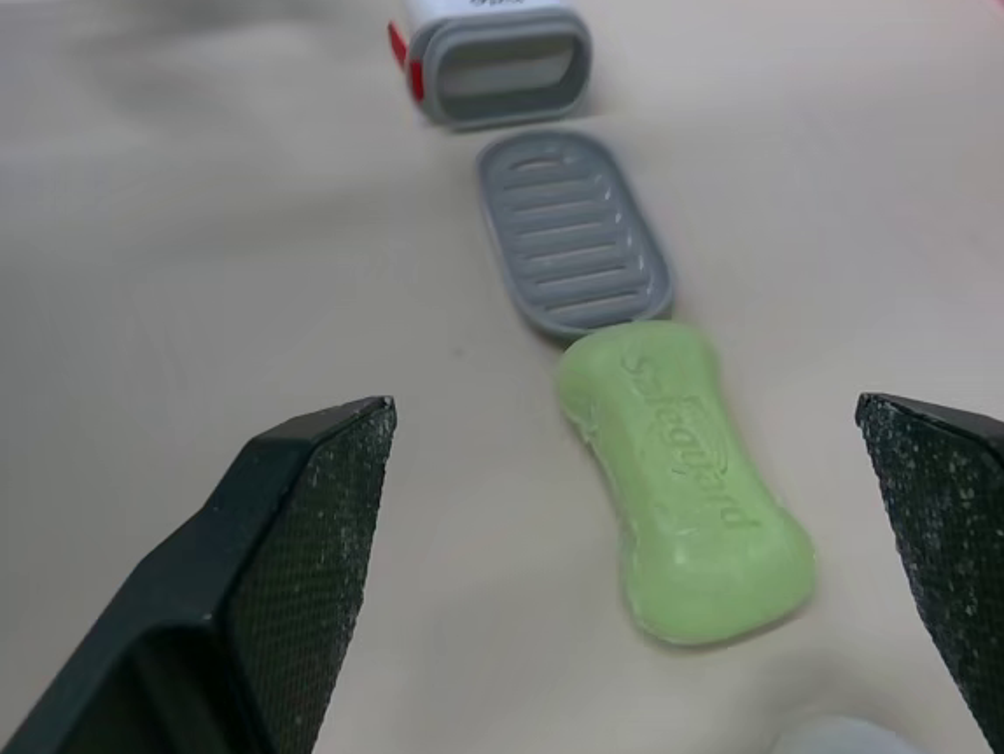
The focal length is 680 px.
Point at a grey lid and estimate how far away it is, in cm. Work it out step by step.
Pixel: (585, 266)
Edges: (498, 251), (639, 210)
Span in pixels = √((639 - 498)² + (251 - 210)²) = 147 px
Real span ≈ 5.3 cm
Depth = focal length · real span / span in pixels = 680 · 5.3 / 147 = 24.5 cm
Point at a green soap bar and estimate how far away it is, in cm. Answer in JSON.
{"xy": [718, 558], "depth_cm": 15.9}
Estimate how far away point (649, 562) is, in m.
0.166
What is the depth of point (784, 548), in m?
0.159
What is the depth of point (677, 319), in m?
0.227
